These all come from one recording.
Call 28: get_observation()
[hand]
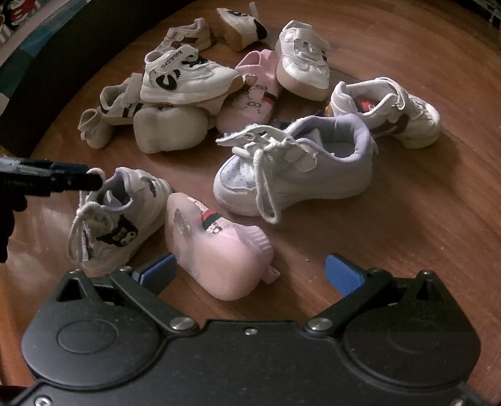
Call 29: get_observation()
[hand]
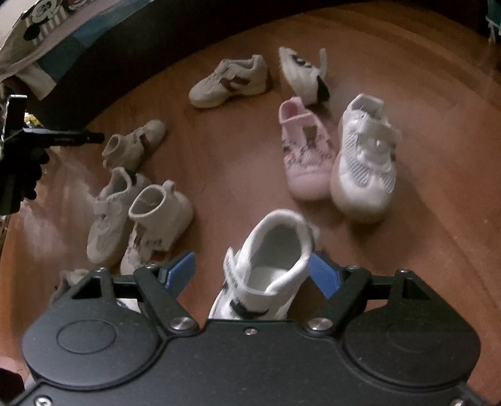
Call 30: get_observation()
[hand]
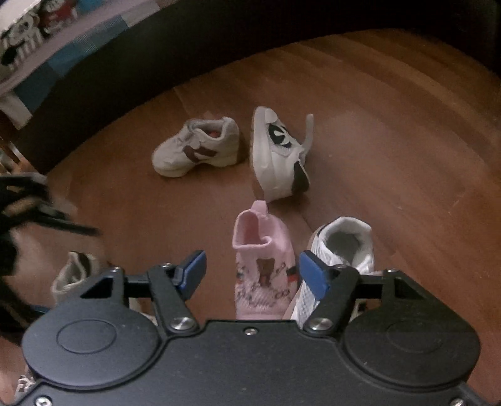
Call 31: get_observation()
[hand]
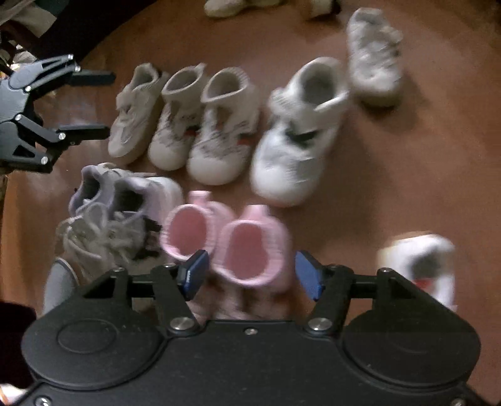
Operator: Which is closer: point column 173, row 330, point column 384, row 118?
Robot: Point column 173, row 330.
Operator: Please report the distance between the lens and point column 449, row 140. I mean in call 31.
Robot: 0.194 m.
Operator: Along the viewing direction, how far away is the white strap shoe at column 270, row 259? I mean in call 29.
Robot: 0.196 m.
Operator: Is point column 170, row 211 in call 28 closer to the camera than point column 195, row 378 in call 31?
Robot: No.
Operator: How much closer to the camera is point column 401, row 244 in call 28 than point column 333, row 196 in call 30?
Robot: 0.086 m.
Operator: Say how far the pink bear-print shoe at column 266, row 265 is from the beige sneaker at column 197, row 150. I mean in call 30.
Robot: 0.210 m.
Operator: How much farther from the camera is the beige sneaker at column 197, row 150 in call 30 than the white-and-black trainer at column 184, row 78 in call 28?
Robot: 0.099 m.
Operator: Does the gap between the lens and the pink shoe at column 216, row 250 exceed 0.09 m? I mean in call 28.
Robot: Yes.
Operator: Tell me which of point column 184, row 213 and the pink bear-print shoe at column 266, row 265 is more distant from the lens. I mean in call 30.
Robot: Point column 184, row 213.
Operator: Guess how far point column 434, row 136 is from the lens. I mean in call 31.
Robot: 0.202 m.
